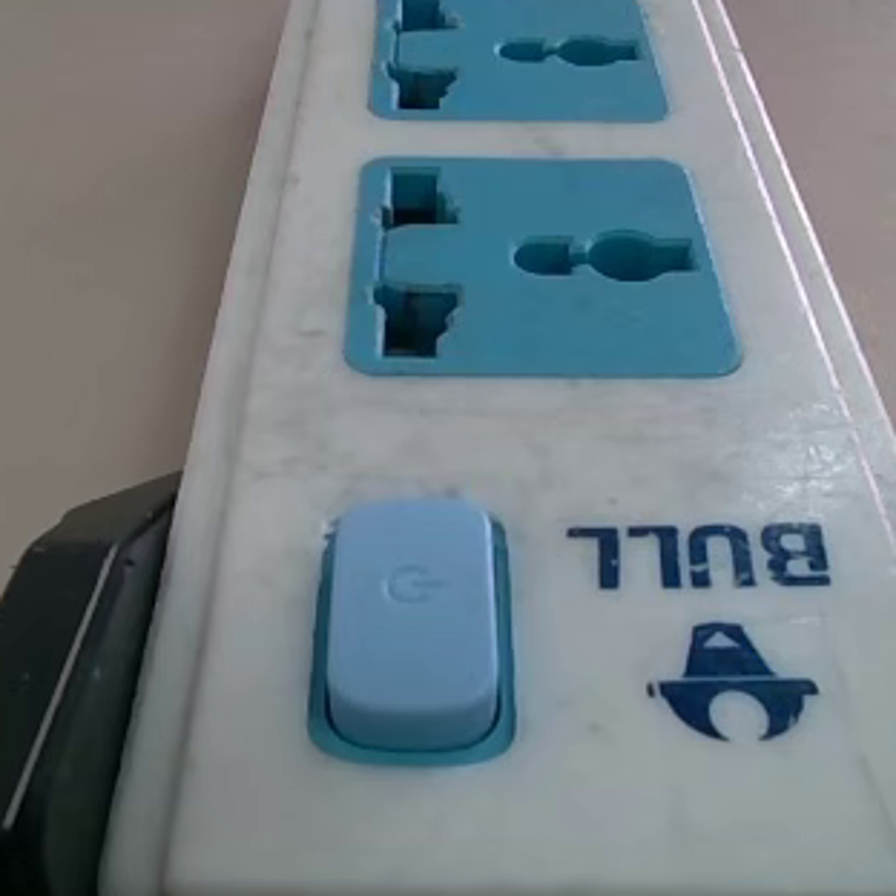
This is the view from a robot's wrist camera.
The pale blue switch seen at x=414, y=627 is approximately 1.1 cm in width.
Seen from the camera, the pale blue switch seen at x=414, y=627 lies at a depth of 7.1 cm.
